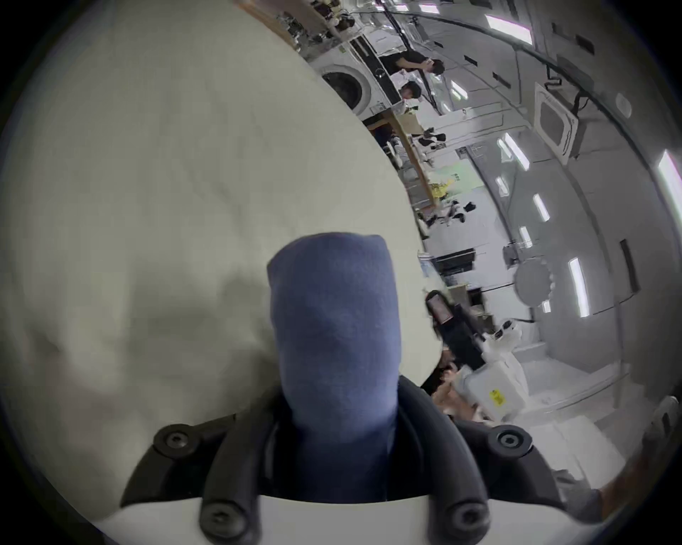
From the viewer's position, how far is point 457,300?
3364 millimetres

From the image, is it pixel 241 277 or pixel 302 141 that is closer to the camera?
pixel 241 277

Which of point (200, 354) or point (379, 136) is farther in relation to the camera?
point (379, 136)

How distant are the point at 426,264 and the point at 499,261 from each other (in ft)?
17.788

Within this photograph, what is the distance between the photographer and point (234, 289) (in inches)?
6.21

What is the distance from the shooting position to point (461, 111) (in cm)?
441.1

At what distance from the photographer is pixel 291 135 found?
0.282 m

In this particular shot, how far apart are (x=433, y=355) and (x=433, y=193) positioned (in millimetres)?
1991

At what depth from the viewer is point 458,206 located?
11.887 ft

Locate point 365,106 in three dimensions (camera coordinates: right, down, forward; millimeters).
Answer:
(168, -1164, 1096)

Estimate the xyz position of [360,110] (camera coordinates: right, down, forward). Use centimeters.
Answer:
(13.8, -115.6, 113.3)

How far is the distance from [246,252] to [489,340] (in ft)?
1.025

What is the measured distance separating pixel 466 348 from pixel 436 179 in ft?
18.618

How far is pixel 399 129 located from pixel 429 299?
1.556 metres

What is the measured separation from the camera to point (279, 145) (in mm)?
251

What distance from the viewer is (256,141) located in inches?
8.33

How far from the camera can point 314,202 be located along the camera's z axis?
0.964 feet

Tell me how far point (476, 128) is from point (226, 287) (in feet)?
25.611

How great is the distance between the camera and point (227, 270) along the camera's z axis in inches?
6.10

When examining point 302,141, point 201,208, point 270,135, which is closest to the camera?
point 201,208

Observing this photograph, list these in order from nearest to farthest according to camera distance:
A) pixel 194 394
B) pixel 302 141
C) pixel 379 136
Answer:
pixel 194 394
pixel 302 141
pixel 379 136

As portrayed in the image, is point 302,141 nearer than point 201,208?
No

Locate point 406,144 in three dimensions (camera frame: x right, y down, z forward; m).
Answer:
(0.542, -1.071, 1.418)
